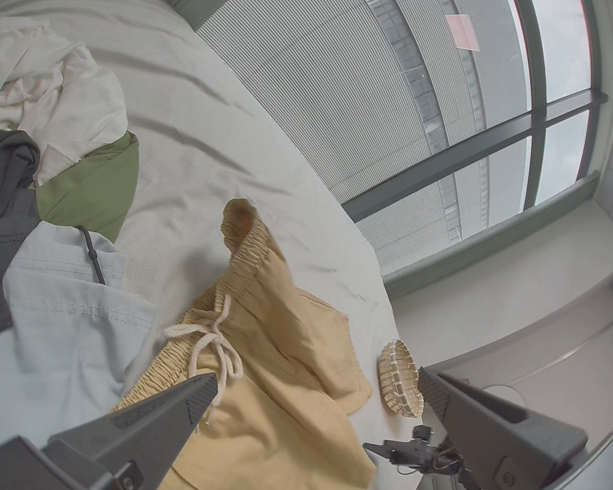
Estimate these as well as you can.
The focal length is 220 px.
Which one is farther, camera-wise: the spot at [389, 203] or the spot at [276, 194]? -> spot at [389, 203]
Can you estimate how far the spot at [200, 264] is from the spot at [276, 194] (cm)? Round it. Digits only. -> 32
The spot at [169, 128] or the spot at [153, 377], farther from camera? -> spot at [169, 128]
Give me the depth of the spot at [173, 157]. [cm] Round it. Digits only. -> 30
